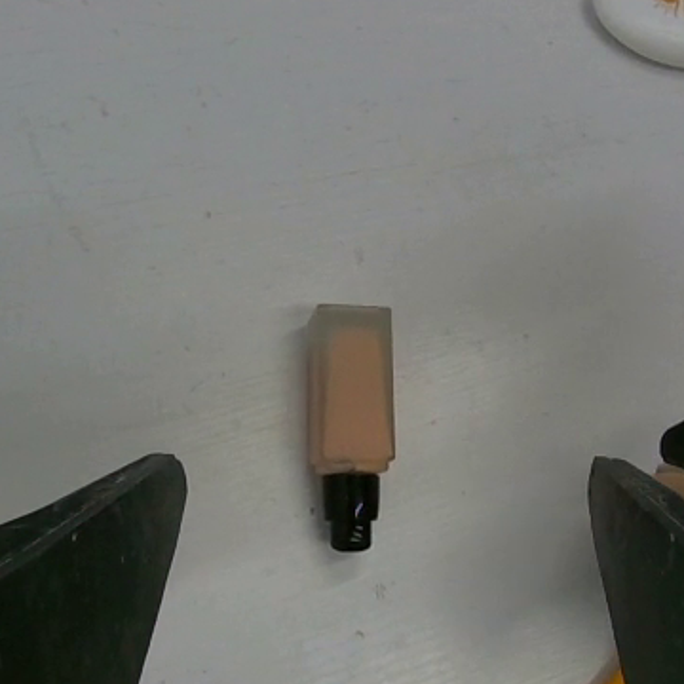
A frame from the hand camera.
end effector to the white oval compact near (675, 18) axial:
33.0 cm
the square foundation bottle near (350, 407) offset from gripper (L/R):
1.9 cm left
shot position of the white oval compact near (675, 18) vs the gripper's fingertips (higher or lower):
higher
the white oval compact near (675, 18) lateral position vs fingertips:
14.7 cm right
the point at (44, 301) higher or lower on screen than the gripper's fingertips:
higher
